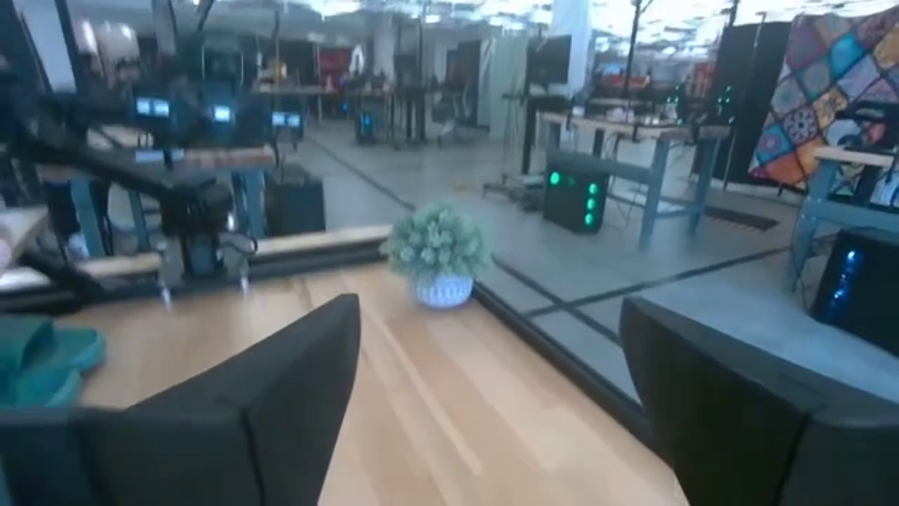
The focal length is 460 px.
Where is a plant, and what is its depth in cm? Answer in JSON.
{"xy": [436, 246], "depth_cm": 59.9}
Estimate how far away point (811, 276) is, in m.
2.710
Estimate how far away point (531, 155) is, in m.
4.546
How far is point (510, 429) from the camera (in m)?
0.437
